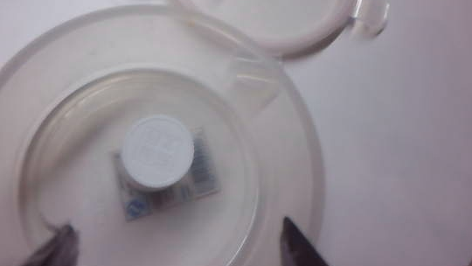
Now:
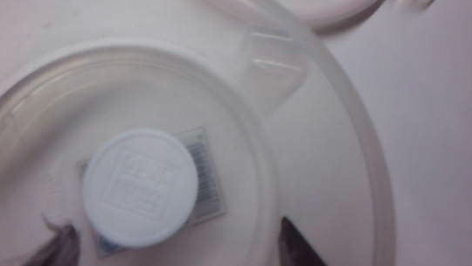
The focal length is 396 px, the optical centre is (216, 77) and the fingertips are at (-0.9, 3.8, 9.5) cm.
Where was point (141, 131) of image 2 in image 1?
[157, 117]
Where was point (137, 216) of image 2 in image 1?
[156, 168]
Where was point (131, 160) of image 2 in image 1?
[151, 135]
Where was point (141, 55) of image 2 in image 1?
[156, 75]
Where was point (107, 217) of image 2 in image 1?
[137, 169]
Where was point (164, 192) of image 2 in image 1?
[173, 154]
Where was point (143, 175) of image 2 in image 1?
[159, 144]
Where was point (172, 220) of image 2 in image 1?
[178, 172]
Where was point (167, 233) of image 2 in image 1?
[174, 179]
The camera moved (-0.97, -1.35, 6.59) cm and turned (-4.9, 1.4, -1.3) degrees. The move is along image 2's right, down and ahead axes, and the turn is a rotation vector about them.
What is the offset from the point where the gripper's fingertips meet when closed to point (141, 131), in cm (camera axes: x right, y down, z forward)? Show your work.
In image 1: (157, 117)
Lens distortion: small
Without the rotation = (157, 117) rotated by (4.9, -1.4, 1.3) degrees = (147, 82)
Disparity in y = 82 - 131 = -49 px
Pixels from centre = 82 - 77 = 5 px
Depth = (focal length * move down - pixels from centre * move ahead) / disparity = (396 * (-1.35) - 5 * 6.59) / (-49) = (-534.6 - 32.95) / (-49) = -567.55 / (-49) = 11.6 cm
Right of the camera = (x - centre x) * depth / focal length = (141 - 216) * 11.6 / 396 = -2.2 cm
Down from the camera = (y - centre y) * depth / focal length = (131 - 77) * 11.6 / 396 = 1.6 cm
Offset = (right, down, depth) - fingertips = (-2.2, 1.6, 11.6) - (-0.9, 3.8, 9.5) = (-1.3, -2.2, 2.1) cm
Would closing now pinch that exact spot? no
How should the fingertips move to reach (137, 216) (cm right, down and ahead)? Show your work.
In image 1: (156, 168)
Lens distortion: small
Without the rotation = (156, 168) rotated by (4.9, -1.4, 1.3) degrees = (145, 132)
Disparity in y = 132 - 216 = -84 px
Pixels from centre = 132 - 77 = 55 px
Depth = (focal length * move down - pixels from centre * move ahead) / disparity = (396 * (-1.35) - 55 * 6.59) / (-84) = (-534.6 - 362.45) / (-84) = -897.05 / (-84) = 10.7 cm
Right of the camera = (x - centre x) * depth / focal length = (137 - 216) * 10.7 / 396 = -2.1 cm
Down from the camera = (y - centre y) * depth / focal length = (216 - 77) * 10.7 / 396 = 3.8 cm
Offset = (right, down, depth) - fingertips = (-2.1, 3.8, 10.7) - (-0.9, 3.8, 9.5) = (-1.2, 0.0, 1.2) cm
Would closing now pinch that exact spot? maybe
